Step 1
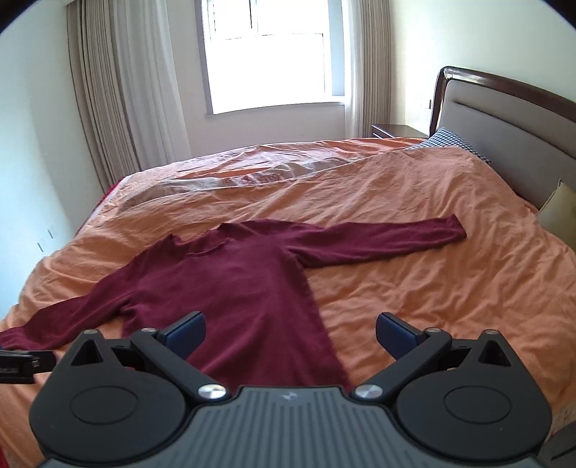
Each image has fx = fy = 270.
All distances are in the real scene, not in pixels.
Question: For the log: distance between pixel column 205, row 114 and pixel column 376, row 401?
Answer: ~291.5 cm

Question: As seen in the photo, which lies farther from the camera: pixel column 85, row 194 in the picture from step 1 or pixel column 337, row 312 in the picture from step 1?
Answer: pixel column 85, row 194 in the picture from step 1

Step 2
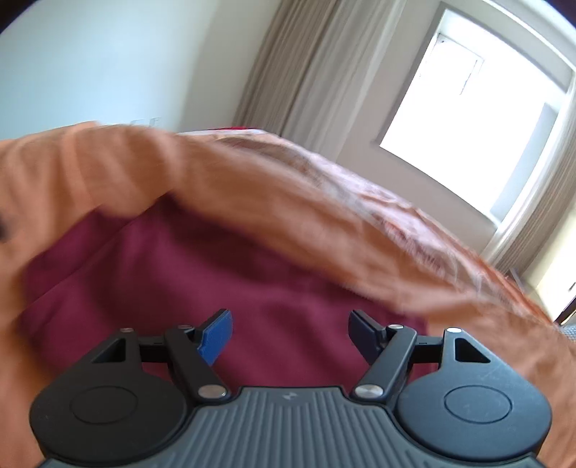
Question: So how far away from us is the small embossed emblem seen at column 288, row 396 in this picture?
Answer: ~5.6 cm

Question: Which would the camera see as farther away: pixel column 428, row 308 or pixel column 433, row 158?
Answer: pixel column 433, row 158

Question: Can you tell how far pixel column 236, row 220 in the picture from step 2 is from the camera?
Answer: ~34.2 cm

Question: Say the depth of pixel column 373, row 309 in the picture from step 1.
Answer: ~47.9 cm

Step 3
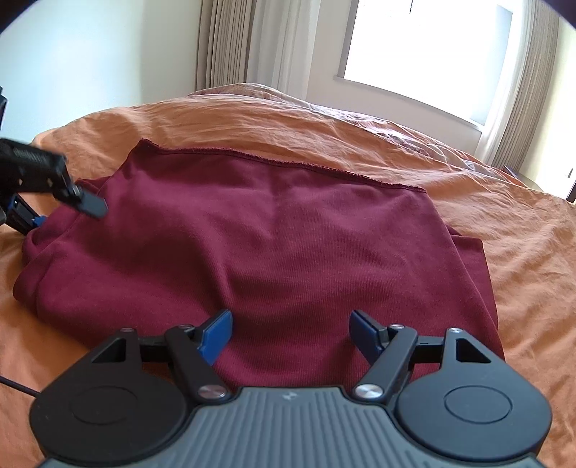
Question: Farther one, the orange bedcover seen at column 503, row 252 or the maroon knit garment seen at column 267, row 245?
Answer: the orange bedcover

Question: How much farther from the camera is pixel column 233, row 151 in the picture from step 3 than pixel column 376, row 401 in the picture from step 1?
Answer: 24.9 cm

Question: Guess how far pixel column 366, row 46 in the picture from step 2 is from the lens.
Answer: ~176.3 cm

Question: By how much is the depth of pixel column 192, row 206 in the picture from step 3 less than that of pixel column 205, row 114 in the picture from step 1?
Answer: 216.9 cm

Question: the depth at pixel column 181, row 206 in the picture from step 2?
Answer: ~33.3 cm

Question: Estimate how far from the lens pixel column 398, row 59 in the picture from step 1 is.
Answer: ~205.1 cm

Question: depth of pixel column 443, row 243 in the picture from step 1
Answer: ~56.6 cm

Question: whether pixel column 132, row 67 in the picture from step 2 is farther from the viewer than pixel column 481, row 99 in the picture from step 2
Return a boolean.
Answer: false

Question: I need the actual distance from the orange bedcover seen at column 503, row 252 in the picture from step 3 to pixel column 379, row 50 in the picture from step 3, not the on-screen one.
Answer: ~241.8 cm

